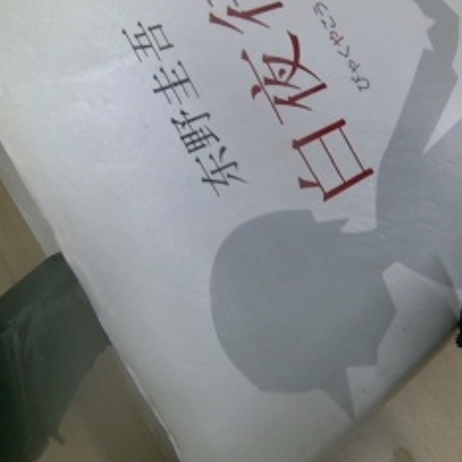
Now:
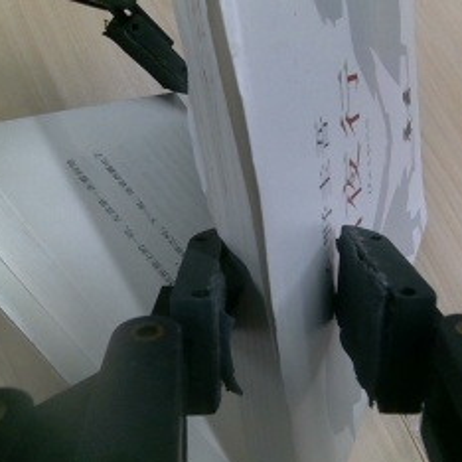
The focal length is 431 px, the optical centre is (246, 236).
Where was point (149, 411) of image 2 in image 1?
on the gripper
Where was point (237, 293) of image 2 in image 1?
moved
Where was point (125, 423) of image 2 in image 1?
on the gripper
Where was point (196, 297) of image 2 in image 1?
on the gripper
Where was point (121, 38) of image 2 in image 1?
out of view
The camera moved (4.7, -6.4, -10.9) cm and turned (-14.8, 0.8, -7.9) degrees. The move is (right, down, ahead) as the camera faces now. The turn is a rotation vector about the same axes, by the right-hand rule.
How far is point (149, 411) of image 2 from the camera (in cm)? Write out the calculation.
In image 1: it moves with the camera, so can't triangulate
Depth by eye ≈ 5.1 cm
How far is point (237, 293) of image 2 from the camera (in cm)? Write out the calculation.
In image 1: it moved, so can't triangulate
Depth by eye ≈ 9.3 cm
